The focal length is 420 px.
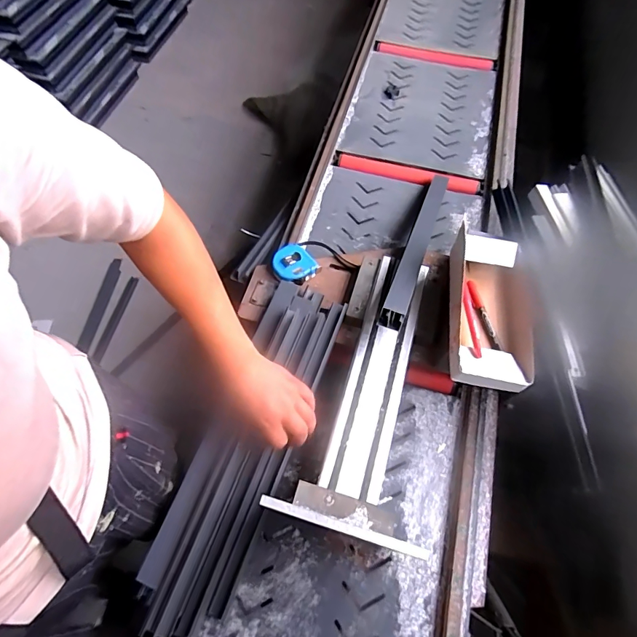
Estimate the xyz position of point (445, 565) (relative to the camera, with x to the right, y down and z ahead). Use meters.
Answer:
(0.172, 0.333, 0.577)

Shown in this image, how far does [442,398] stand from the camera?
0.67m

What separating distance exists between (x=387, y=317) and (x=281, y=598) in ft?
1.29

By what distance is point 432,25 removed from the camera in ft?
3.81

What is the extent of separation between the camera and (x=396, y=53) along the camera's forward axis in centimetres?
108.7

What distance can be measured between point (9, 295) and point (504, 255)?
1.928 feet

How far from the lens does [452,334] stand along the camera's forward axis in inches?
22.03

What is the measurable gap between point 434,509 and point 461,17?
1.31 metres

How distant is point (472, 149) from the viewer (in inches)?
36.81

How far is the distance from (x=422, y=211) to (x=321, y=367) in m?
0.35

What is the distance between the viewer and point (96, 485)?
410mm

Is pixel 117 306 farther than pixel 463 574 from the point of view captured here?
Yes

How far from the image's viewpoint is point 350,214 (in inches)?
33.19

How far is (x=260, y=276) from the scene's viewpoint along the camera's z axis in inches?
28.02

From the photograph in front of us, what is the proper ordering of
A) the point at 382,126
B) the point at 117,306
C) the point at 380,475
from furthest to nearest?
the point at 117,306, the point at 382,126, the point at 380,475

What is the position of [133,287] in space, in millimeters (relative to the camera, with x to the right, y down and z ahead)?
(-683, -119, 1522)

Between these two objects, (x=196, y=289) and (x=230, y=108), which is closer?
(x=196, y=289)

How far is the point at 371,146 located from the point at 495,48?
520 mm

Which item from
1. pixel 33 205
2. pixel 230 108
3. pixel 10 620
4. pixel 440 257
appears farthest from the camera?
pixel 230 108

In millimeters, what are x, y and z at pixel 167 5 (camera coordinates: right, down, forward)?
(-827, -1714, 2210)

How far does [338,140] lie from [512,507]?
35.05 inches

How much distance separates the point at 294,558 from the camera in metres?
0.58
